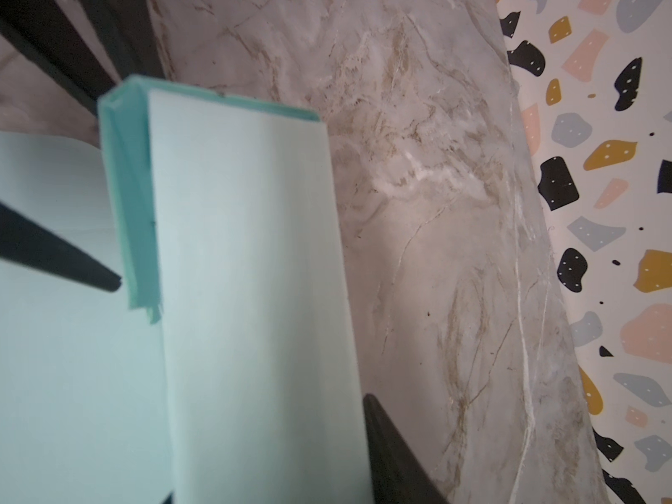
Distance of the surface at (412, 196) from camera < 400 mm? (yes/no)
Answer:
Yes.
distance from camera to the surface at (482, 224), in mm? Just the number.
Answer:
285
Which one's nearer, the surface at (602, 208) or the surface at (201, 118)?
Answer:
surface at (201, 118)
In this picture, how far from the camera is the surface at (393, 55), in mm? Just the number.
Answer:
245
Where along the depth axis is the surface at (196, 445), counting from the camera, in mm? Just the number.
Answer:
47
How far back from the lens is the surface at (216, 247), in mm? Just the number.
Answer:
50
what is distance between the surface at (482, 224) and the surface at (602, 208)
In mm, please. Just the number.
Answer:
171
